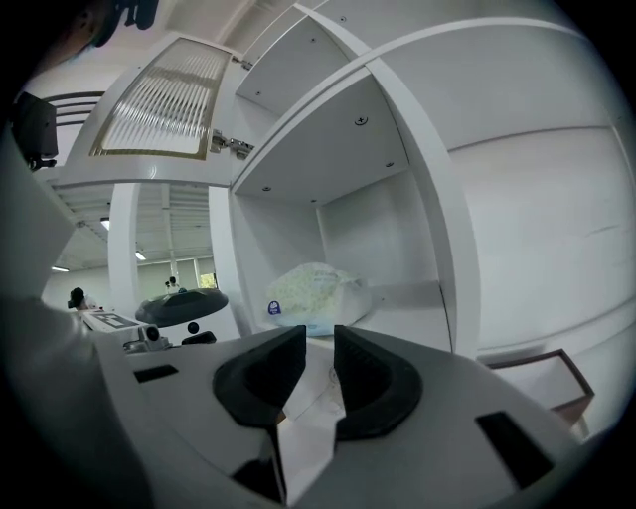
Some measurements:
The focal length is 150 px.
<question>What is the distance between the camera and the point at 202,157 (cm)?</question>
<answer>19.7 cm</answer>
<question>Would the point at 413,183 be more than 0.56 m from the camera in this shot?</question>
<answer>no</answer>
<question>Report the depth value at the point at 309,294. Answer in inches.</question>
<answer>6.7 in</answer>
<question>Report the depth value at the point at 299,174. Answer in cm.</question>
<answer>22.9 cm</answer>
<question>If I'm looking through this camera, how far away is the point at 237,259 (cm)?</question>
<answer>23.8 cm</answer>
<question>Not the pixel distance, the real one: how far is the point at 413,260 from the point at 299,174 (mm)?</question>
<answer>272 mm</answer>
